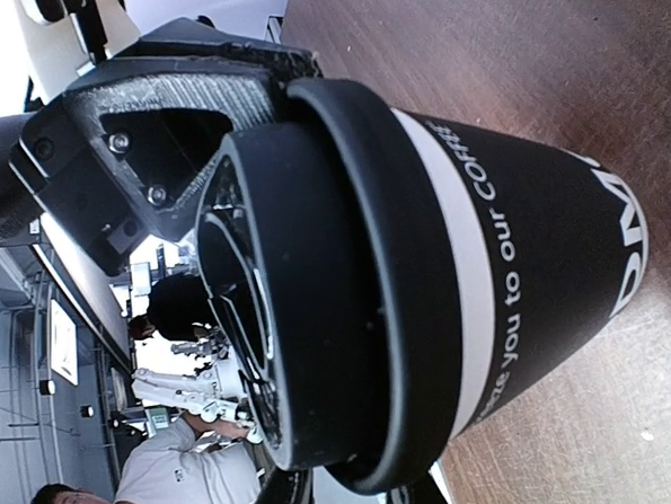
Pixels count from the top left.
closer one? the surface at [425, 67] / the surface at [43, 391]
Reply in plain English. The surface at [425, 67] is the nearer one.
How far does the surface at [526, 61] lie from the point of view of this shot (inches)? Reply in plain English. Somewhere near 5.2 in.
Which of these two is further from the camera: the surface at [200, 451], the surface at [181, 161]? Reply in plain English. It's the surface at [200, 451].
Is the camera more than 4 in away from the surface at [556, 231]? no
